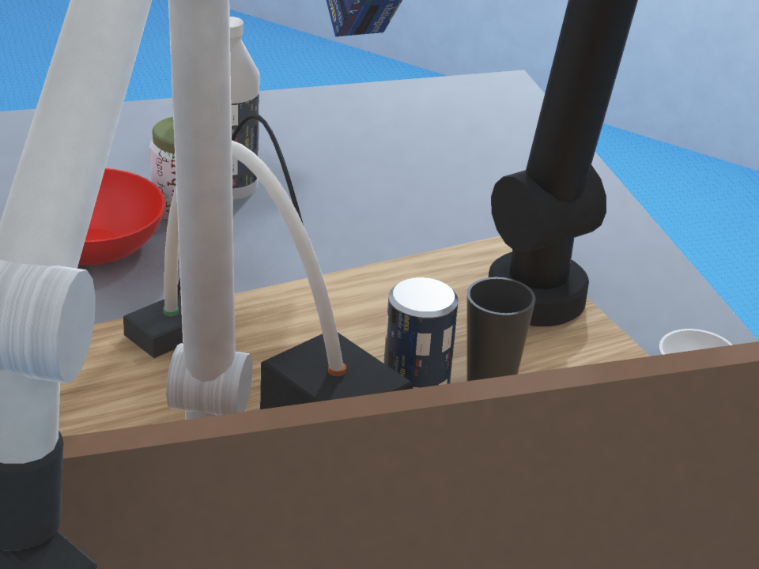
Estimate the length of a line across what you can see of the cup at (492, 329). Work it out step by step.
Real size ≈ 5.9 cm
Endpoints: (466, 329), (528, 329)
Apparent size = 528 - 466 = 62 px
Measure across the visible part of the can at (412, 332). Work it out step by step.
Real size ≈ 6.4 cm
Endpoints: (386, 330), (454, 336)
Apparent size = √((454 - 386)² + (336 - 330)²) = 68 px
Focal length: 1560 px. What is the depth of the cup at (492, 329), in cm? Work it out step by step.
Depth = focal length × real size / apparent size = 1560 × 5.9 / 62 = 148.5 cm
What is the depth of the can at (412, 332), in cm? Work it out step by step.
Depth = focal length × real size / apparent size = 1560 × 6.4 / 68 = 146.8 cm
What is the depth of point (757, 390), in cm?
101.5
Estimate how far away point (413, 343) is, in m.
1.460
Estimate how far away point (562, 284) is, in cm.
165.9
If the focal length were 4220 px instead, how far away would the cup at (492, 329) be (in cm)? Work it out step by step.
Depth = focal length × real size / apparent size = 4220 × 5.9 / 62 = 401.6 cm
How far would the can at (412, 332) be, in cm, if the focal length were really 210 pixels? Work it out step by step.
Depth = focal length × real size / apparent size = 210 × 6.4 / 68 = 19.8 cm
